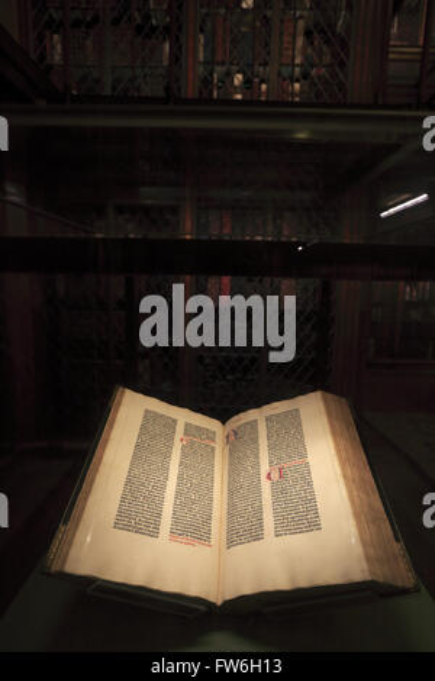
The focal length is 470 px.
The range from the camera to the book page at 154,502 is 34 in.
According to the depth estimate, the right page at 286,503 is 34 in from the camera.
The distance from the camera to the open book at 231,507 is 35 in.
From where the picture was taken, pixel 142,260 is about 44 in away.
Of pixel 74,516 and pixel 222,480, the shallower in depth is pixel 74,516.
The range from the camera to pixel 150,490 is 35 in.
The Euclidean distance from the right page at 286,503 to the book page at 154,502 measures 10 in.
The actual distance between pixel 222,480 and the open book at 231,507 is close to 4 in.
